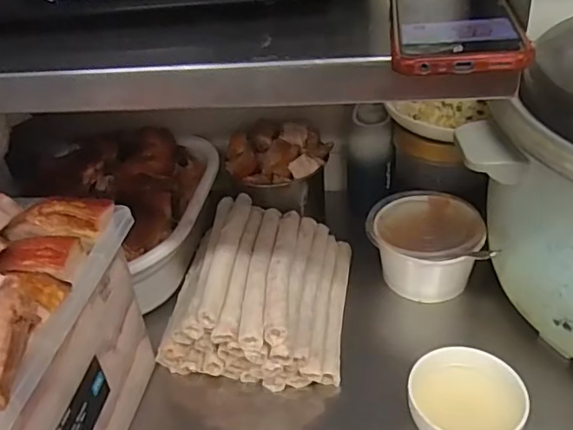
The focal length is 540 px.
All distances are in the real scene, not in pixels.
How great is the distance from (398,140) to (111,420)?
50.3 cm

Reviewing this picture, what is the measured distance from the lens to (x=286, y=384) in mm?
602

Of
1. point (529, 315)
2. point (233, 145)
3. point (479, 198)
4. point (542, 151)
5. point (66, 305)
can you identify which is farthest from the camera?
point (233, 145)

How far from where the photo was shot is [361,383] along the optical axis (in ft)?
2.366

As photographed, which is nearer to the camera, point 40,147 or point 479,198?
point 479,198

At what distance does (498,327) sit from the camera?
685mm

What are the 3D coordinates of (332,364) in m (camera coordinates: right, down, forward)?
(0.050, 0.166, 0.603)

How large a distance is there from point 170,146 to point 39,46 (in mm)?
349

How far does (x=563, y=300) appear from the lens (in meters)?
0.532

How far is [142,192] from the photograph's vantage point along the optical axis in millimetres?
891

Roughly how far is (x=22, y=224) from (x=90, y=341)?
0.132 metres

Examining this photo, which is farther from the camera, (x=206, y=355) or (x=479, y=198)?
(x=479, y=198)

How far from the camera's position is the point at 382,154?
79.1 cm

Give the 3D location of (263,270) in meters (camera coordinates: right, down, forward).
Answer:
(-0.026, 0.064, 0.624)

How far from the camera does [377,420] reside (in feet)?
2.318

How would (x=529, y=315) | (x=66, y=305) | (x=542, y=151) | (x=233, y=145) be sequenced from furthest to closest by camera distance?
(x=233, y=145) → (x=529, y=315) → (x=542, y=151) → (x=66, y=305)

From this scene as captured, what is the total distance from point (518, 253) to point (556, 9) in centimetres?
34.9

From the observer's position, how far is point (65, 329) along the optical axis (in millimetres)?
421

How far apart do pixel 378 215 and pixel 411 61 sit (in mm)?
413

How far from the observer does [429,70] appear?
1.040 feet

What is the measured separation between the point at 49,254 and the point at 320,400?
0.332m

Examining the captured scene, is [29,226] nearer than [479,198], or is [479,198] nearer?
[29,226]

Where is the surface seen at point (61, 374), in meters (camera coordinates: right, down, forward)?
(-0.180, 0.128, 0.436)
